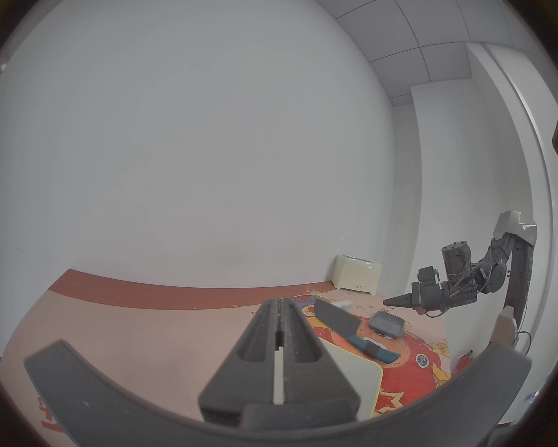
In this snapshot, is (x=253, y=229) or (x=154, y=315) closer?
(x=154, y=315)

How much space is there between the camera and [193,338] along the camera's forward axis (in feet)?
0.70

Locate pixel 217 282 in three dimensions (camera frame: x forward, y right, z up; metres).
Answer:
(0.429, -0.181, -0.174)

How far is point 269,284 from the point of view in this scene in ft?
1.80

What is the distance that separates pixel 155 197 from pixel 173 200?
4.5 cm

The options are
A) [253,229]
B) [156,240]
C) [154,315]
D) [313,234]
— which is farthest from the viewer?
[313,234]

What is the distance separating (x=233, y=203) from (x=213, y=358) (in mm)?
363

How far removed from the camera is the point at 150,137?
0.28 metres

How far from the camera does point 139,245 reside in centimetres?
29.6

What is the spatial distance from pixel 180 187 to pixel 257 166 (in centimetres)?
23.0

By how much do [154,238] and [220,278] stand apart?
21.4 cm

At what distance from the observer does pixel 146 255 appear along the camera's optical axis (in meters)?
0.31

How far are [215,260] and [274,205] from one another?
25.5 centimetres

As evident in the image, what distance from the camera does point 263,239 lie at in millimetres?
512

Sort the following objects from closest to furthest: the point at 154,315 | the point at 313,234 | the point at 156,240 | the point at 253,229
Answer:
the point at 154,315, the point at 156,240, the point at 253,229, the point at 313,234

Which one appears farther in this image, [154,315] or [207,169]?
[207,169]

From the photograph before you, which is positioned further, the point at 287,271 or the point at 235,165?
the point at 287,271

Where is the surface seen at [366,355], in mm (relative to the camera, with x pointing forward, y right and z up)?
(245, 183, -277)

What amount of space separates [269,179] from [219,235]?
233 mm

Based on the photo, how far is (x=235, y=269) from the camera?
462 mm

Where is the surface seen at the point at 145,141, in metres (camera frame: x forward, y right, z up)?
(0.272, -0.310, 0.189)

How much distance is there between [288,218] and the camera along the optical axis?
22.24 inches

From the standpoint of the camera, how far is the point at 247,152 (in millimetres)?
437
